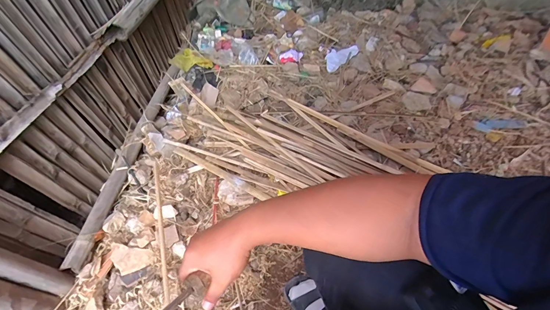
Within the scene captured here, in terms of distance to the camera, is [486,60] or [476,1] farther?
[476,1]

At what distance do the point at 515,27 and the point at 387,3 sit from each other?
582 millimetres

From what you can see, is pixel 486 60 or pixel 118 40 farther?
pixel 486 60

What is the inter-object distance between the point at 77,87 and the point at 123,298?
569mm

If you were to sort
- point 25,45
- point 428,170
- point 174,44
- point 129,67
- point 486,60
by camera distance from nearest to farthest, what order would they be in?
point 25,45
point 428,170
point 129,67
point 486,60
point 174,44

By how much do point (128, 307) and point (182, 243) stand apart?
19.0cm

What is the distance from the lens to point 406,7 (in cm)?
144.2

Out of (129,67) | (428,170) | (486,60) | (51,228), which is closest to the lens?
(51,228)

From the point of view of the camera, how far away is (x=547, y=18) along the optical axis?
136.7 cm

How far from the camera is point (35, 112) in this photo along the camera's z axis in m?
0.659

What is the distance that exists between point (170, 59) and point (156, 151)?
50.8cm

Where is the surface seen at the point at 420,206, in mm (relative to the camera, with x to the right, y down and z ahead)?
(158, 56, 314)

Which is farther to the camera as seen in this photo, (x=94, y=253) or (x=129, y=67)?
(x=129, y=67)

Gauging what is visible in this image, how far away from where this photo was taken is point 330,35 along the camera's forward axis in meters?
1.358

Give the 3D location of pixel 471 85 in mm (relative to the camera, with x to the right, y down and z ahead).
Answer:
(735, -260, 1074)

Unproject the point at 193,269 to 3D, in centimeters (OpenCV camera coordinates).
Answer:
(-11.0, 15.5, 39.0)

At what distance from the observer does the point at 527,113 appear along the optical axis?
1.026 m

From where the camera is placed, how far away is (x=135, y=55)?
1.036m

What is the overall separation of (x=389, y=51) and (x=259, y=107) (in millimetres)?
617

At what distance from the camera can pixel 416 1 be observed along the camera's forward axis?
1473 millimetres

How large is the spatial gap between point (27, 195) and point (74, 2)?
1.703 ft

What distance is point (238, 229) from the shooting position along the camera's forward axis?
14.93 inches

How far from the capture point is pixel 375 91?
110.2 centimetres
